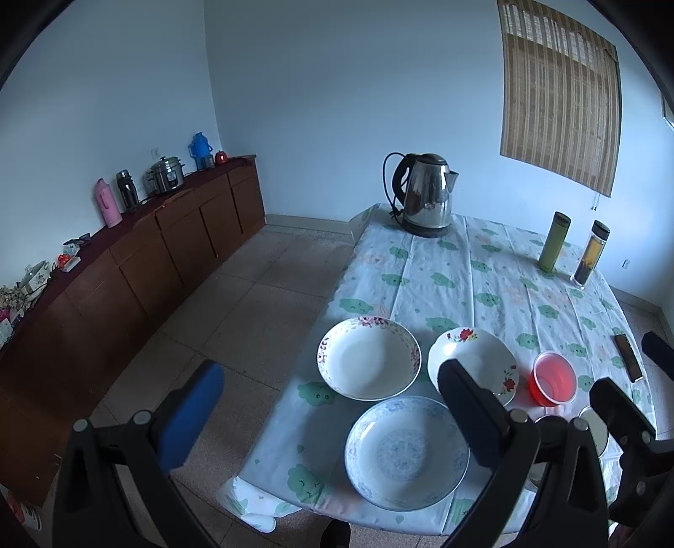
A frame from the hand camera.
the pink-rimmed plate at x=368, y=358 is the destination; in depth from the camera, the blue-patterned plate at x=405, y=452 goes farther
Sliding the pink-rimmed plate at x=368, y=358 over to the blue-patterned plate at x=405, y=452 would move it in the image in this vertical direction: down.
